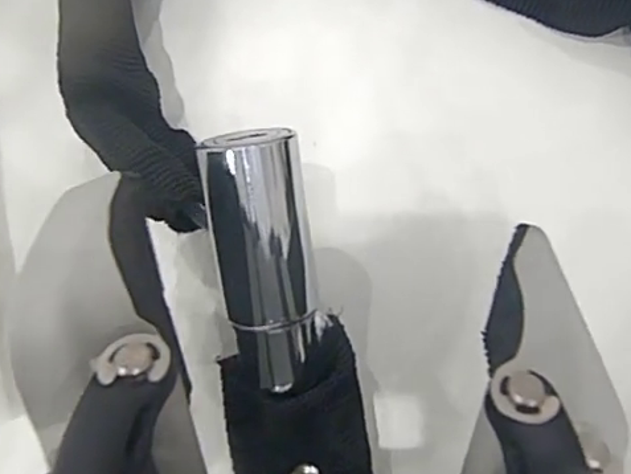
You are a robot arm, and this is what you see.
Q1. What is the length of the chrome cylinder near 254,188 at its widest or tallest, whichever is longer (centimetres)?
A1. about 5.0 cm

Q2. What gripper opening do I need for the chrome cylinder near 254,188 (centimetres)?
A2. about 1.7 cm

